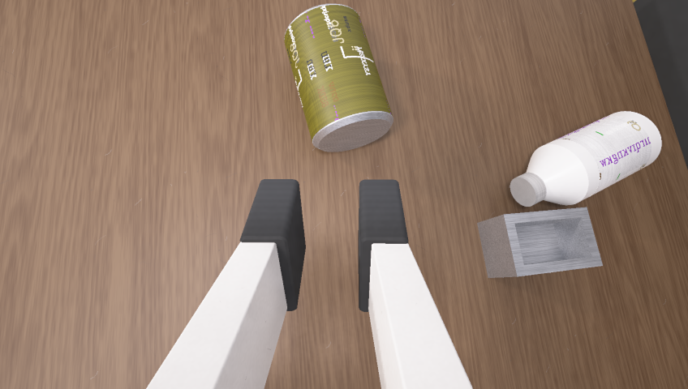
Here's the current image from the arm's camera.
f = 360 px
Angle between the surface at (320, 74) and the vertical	54 deg
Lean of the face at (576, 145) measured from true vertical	55 deg
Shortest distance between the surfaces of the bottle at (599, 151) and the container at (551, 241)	0.5 centimetres
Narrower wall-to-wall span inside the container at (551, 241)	3.6 centimetres
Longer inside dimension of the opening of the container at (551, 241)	7.0 centimetres
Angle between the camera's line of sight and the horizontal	72 deg
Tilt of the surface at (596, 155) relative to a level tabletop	4 deg
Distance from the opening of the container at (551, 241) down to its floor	3.5 centimetres
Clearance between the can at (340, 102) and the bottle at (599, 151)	12.9 centimetres
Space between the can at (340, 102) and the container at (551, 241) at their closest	12.6 centimetres
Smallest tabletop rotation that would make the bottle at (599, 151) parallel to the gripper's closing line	26 deg
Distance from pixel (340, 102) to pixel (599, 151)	24.2 centimetres
